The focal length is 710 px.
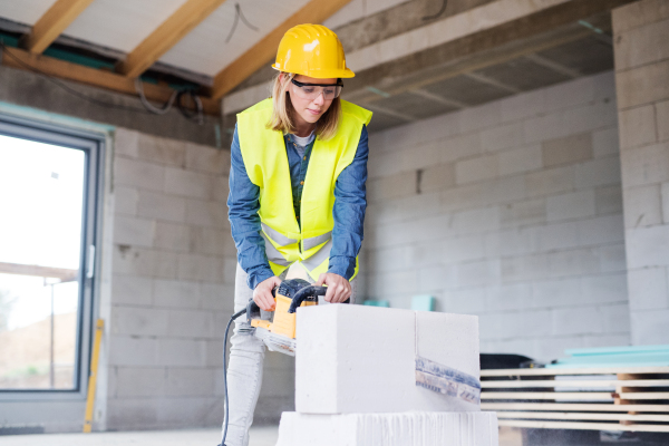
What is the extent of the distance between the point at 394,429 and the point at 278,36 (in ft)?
14.7

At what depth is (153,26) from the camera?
5.16 m

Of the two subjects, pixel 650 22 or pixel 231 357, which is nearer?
pixel 231 357

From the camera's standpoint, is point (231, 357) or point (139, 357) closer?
point (231, 357)

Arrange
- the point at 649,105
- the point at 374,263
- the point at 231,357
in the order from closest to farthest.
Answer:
1. the point at 231,357
2. the point at 649,105
3. the point at 374,263

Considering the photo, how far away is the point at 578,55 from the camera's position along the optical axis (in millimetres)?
5039

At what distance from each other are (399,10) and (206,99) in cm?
196

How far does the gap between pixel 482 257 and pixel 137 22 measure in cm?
324

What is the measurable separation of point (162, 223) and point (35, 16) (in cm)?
173

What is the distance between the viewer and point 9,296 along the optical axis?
4828 mm

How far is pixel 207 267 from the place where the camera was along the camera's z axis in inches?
228

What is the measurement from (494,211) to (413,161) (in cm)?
99

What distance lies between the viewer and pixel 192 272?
569 cm

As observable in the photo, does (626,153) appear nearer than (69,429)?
Yes

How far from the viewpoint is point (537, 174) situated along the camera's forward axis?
18.3 ft

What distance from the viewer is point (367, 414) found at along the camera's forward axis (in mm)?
1485

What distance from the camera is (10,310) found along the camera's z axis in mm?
4816

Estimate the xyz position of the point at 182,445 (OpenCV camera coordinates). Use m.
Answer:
(-0.76, 1.11, 3.53)

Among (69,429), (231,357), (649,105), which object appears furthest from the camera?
(69,429)

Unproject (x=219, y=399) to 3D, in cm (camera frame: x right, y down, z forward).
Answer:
(-93, 142, 568)

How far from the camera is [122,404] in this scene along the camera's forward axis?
5098 mm

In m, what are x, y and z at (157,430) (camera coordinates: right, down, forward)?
(-1.23, 1.45, 4.95)

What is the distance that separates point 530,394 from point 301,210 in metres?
1.80
